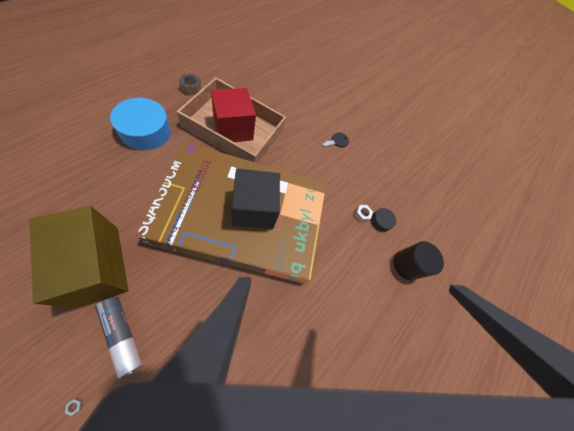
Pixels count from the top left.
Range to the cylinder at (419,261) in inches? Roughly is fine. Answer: 11
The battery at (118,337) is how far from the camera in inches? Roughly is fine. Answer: 8
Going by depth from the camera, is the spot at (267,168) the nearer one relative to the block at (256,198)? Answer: no
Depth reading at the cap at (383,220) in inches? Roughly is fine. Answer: 12
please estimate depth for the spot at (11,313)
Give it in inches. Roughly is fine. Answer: 8
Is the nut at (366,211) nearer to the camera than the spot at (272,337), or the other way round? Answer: spot at (272,337)
